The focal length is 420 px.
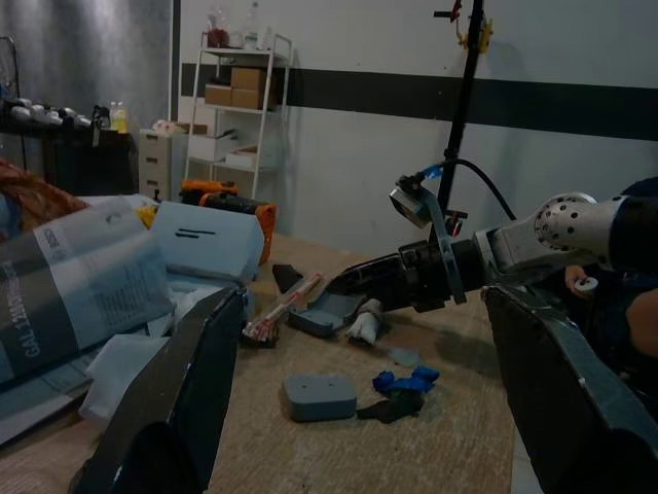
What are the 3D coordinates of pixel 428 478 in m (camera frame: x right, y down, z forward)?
(0.052, 0.129, 0.230)

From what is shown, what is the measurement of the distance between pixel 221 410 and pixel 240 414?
0.191 meters

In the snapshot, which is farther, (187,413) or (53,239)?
(53,239)

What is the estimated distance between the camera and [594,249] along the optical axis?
315 millimetres

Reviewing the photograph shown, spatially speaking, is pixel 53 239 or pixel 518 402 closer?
pixel 518 402

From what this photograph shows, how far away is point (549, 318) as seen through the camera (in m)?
0.084

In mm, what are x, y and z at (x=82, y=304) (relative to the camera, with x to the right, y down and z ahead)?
(-168, 41, 281)

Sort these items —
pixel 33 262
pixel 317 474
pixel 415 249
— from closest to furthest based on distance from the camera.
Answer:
pixel 317 474
pixel 33 262
pixel 415 249

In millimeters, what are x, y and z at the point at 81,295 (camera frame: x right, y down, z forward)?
(-169, 35, 281)

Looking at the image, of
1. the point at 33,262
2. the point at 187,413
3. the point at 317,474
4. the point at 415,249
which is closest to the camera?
the point at 187,413

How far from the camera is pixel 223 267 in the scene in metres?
0.396

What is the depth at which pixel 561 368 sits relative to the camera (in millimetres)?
74

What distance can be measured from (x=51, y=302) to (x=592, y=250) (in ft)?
1.251

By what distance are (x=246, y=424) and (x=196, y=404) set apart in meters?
0.195

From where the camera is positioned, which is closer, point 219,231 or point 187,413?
point 187,413

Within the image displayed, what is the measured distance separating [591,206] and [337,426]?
0.248 m

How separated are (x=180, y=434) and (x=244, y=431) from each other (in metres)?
0.197

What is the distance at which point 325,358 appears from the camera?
33.4 cm

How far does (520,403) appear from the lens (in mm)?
86

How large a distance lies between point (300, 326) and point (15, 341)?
205 mm

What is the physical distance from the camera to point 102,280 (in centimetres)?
29.1

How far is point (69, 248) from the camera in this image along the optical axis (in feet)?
1.005

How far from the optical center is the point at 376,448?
0.809 ft
